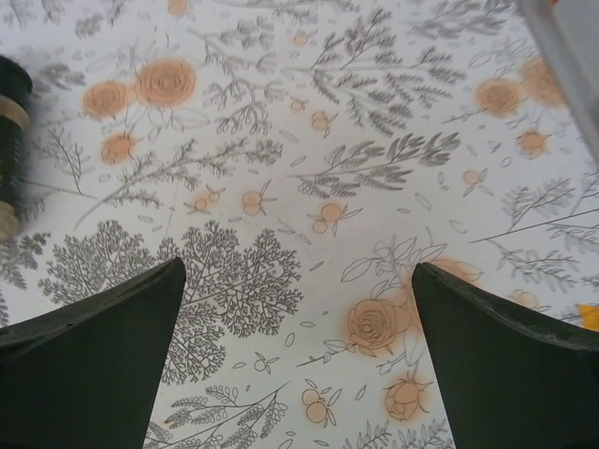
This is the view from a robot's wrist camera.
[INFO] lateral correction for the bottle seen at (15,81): left
